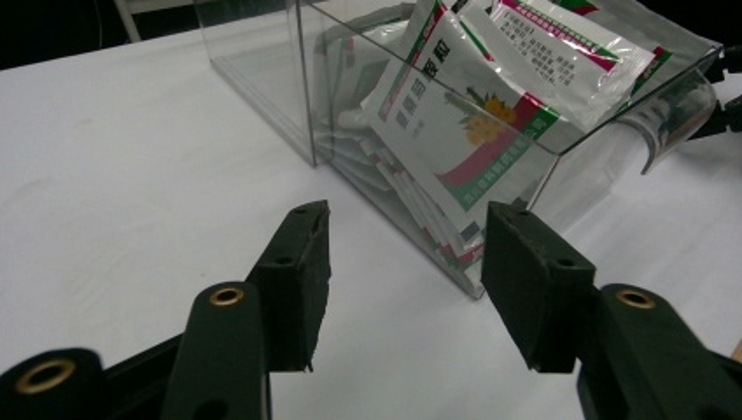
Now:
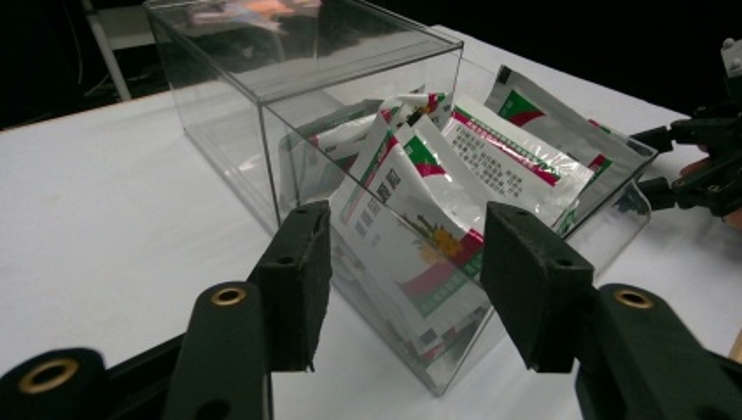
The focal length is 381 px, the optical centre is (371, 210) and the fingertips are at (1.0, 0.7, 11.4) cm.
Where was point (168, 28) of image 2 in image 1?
out of view
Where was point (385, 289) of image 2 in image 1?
[424, 187]
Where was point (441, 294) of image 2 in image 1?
[488, 179]
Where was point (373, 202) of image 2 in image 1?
[418, 83]
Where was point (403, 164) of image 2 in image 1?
[453, 31]
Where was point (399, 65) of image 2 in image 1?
out of view
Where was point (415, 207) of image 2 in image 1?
[465, 78]
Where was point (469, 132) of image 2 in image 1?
[519, 17]
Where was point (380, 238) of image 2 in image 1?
[423, 125]
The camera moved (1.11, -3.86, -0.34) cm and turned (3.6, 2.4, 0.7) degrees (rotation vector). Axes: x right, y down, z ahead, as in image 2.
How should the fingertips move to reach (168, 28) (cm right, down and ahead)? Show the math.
Match in image 1: out of view, so can't triangulate
Estimated depth ≈ 25.5 cm
Right of the camera ≈ -13.7 cm
Down from the camera ≈ -12.3 cm
From the fingertips = (right, down, depth) − fingertips = (-13.7, -12.3, 25.5) − (1.0, 0.7, 11.4) = (-14.7, -13.0, 14.1) cm
Between the fingers? no
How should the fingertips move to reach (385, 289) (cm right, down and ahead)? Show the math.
Match in image 1: (424, 187)
Lens distortion: small
With the camera's turn undone = (424, 187) rotated by (-3.6, -2.4, -0.7) degrees = (408, 210)
Disparity in y = 210 − 289 = -79 px
Pixels from centre = 210 − 210 = 0 px
Depth = (focal length × move down − pixels from centre × move ahead) ÷ disparity = (381 × (-3.86) − 0 × (-0.34)) ÷ (-79) = (-1470.66 − 0) ÷ (-79) = -1470.66 ÷ (-79) = 18.6 cm
Right of the camera = (x − centre x) × depth ÷ focal length = (385 − 371) × 18.6 ÷ 381 = 0.7 cm
Down from the camera = (y − centre y) × depth ÷ focal length = (289 − 210) × 18.6 ÷ 381 = 3.9 cm
From the fingertips = (right, down, depth) − fingertips = (0.7, 3.9, 18.6) − (1.0, 0.7, 11.4) = (-0.3, 3.2, 7.2) cm
Between the fingers? no
